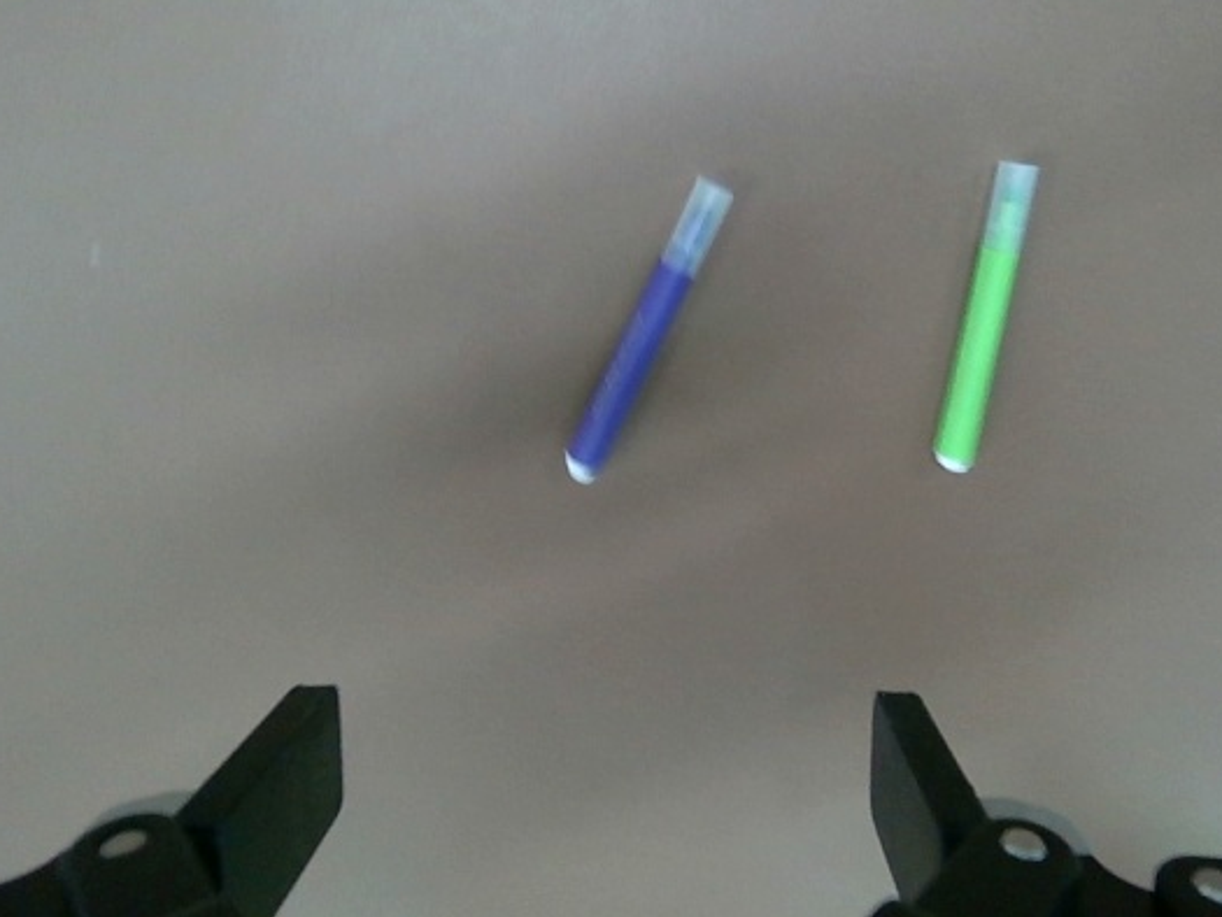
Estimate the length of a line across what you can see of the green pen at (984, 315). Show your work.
Real size ≈ 12.8 cm
Edge pixels: (949, 468), (1020, 164)
Size in the image = √((1020 − 949)² + (468 − 164)²) = 312 px
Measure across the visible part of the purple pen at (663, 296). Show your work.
Real size ≈ 13.4 cm
Edge pixels: (575, 477), (718, 184)
Size in the image = √((718 − 575)² + (477 − 184)²) = 326 px
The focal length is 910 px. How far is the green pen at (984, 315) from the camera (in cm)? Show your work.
Depth = focal length × real size / size in the image = 910 × 12.8 / 312 = 37.3 cm
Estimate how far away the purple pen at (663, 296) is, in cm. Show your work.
Depth = focal length × real size / size in the image = 910 × 13.4 / 326 = 37.4 cm
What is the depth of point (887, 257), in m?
0.362
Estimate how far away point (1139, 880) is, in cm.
48.3
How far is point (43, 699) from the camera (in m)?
0.395
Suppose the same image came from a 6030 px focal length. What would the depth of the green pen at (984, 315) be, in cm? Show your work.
Depth = focal length × real size / size in the image = 6030 × 12.8 / 312 = 247.4 cm
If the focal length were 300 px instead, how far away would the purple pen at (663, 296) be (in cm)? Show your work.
Depth = focal length × real size / size in the image = 300 × 13.4 / 326 = 12.3 cm
